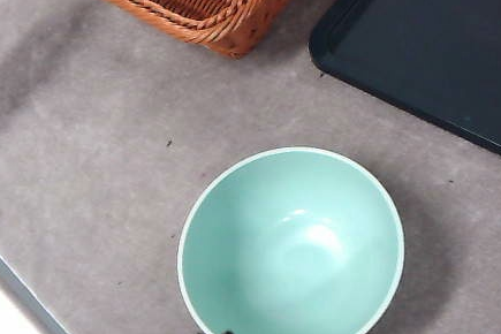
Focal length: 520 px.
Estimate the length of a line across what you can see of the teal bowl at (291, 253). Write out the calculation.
Actual span ≈ 10.7 cm
Opposite edges: (191, 211), (392, 297)
Span in the image = √((392 - 191)² + (297 - 211)²) = 219 px
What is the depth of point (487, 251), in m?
0.286
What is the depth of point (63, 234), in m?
0.396
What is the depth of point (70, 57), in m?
0.467
